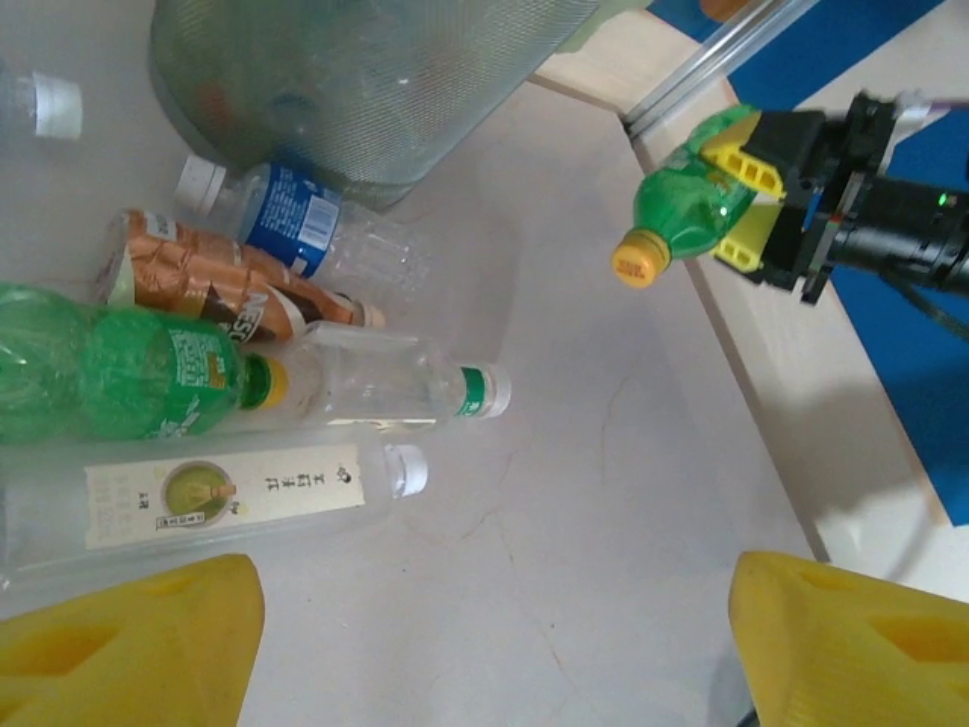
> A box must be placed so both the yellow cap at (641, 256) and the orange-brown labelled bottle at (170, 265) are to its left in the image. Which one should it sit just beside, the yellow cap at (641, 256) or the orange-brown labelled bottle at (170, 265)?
The yellow cap
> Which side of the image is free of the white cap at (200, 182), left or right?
Right
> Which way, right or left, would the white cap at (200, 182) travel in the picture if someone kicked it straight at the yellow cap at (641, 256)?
Right
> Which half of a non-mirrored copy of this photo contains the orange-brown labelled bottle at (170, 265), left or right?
Left
